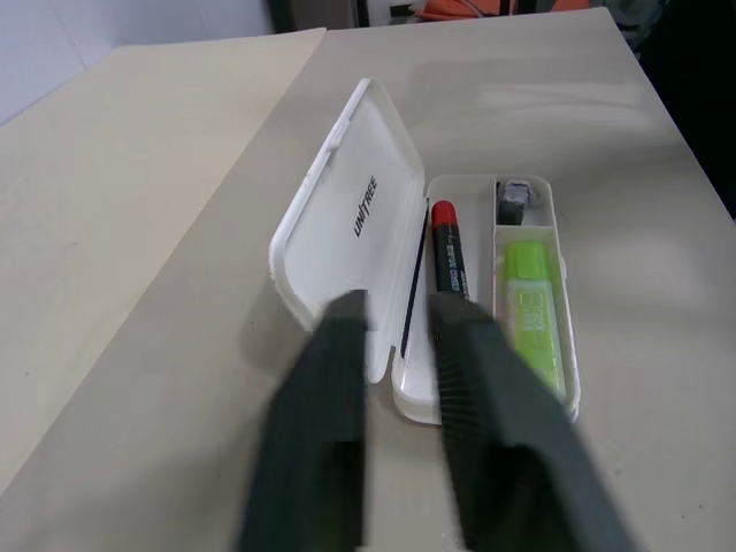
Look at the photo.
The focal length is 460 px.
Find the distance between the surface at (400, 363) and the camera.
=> 9.1 inches.
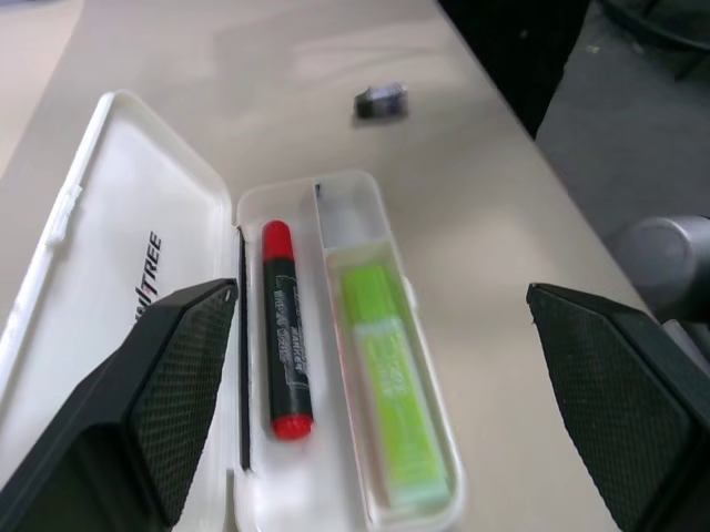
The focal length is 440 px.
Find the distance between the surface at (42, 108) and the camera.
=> 15.8 inches.
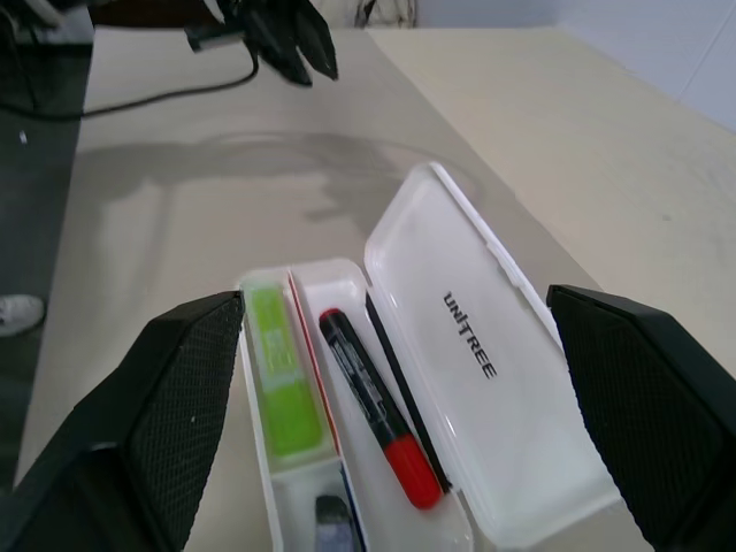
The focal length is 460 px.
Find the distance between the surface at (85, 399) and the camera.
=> 2.4 inches.
